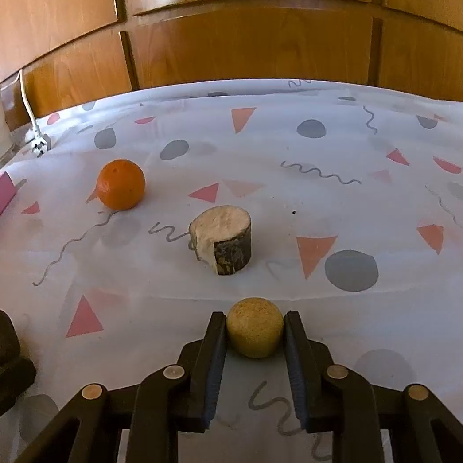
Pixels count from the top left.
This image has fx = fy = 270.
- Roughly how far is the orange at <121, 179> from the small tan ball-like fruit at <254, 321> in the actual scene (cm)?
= 14.1
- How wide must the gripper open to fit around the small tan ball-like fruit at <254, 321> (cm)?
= 2.3
